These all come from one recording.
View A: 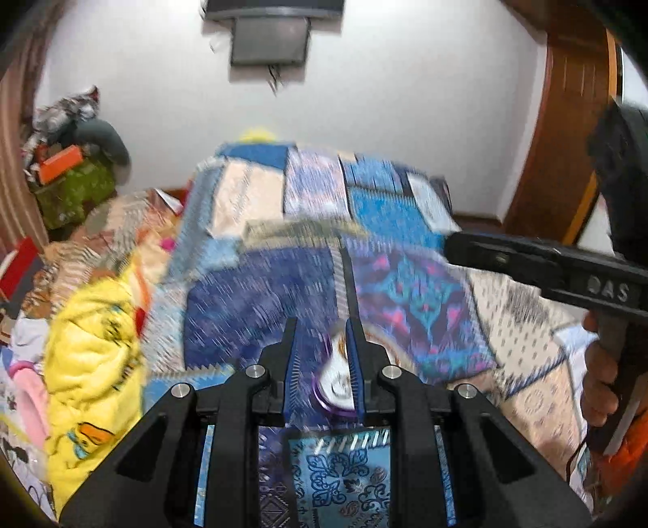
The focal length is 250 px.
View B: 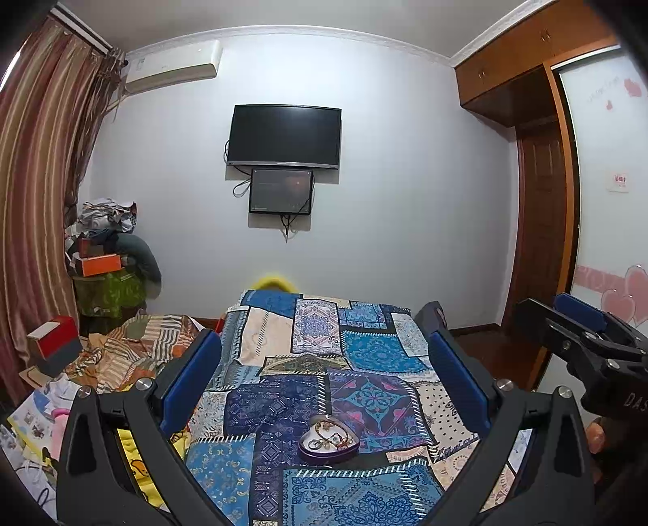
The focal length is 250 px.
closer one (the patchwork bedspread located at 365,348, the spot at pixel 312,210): the patchwork bedspread located at 365,348
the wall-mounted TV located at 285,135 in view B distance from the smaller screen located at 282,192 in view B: 38 cm
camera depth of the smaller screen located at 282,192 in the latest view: 149 cm
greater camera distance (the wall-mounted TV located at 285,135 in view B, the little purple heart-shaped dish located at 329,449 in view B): the wall-mounted TV
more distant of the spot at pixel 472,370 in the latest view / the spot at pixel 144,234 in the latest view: the spot at pixel 144,234 in the latest view
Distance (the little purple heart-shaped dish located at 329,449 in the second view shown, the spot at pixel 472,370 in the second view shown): 34 cm
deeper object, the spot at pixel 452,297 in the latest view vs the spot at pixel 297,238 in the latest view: the spot at pixel 452,297 in the latest view
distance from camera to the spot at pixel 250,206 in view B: 149 cm
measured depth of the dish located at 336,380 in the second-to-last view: 20 cm
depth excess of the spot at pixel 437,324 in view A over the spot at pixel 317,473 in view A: 15 cm
